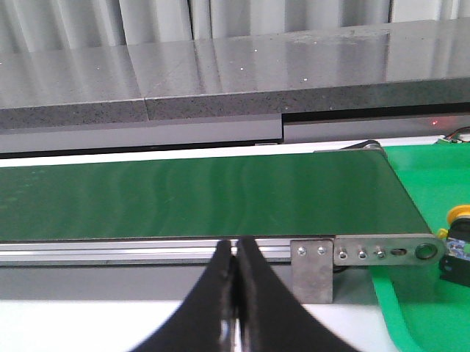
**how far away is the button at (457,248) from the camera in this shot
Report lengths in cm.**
The camera is 31.8 cm from the button at (457,248).

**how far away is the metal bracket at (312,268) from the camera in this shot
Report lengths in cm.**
The camera is 30.0 cm from the metal bracket at (312,268).

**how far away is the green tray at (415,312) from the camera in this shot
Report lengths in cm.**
The camera is 29.9 cm from the green tray at (415,312).

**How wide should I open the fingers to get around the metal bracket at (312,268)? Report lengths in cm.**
The metal bracket at (312,268): about 3.3 cm.

